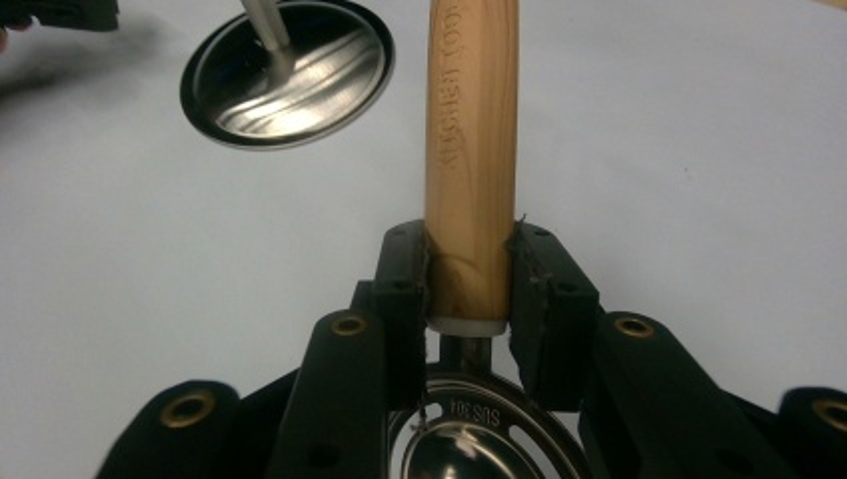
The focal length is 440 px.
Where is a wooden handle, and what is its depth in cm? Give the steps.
Pixel: (472, 94)
Edge pixels: (425, 166), (513, 169)
Apparent span = √((513 - 425)² + (169 - 166)²) = 88 px
True span ≈ 2.0 cm
Distance = focal length · true span / apparent span = 440 · 2.0 / 88 = 10.0 cm
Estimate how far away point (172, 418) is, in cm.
5.6
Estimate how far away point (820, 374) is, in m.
0.180
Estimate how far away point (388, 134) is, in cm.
26.1
